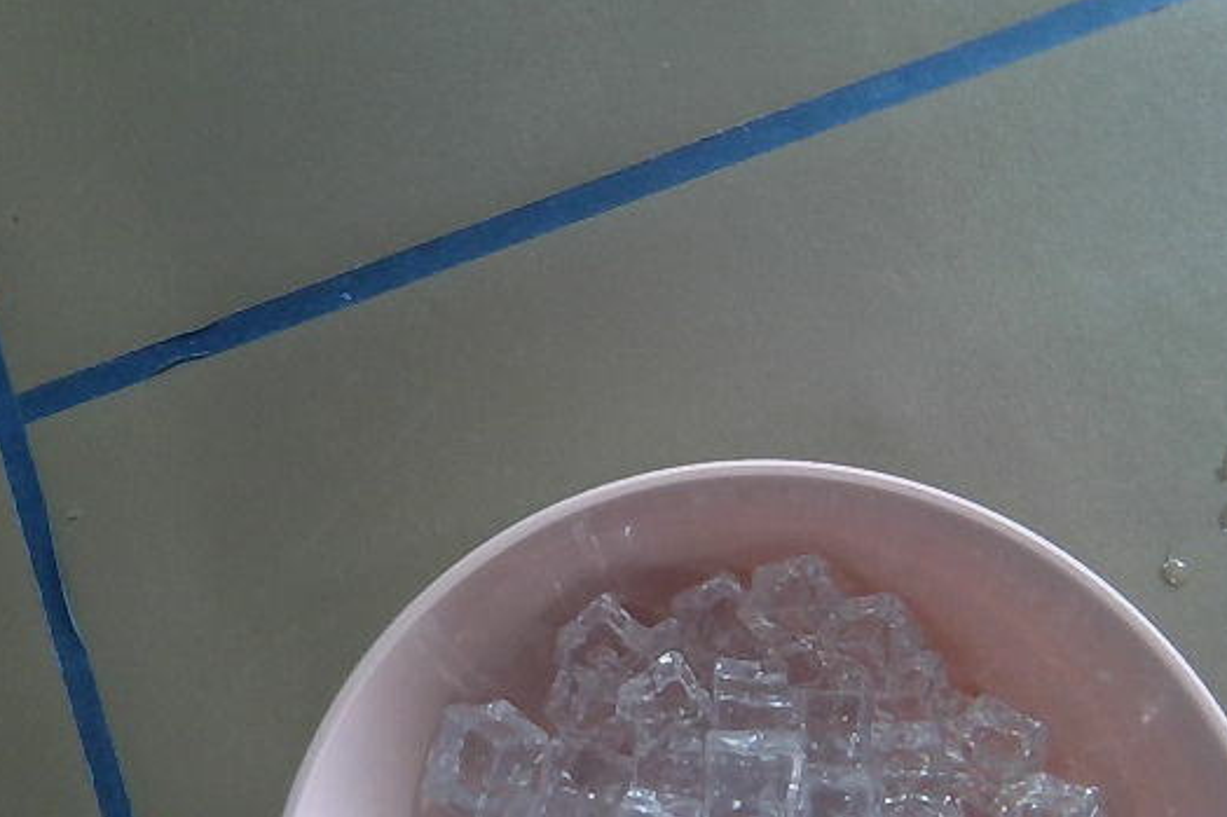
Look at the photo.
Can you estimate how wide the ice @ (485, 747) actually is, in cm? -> About 2.7 centimetres
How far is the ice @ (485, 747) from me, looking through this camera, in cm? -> About 27.5 centimetres
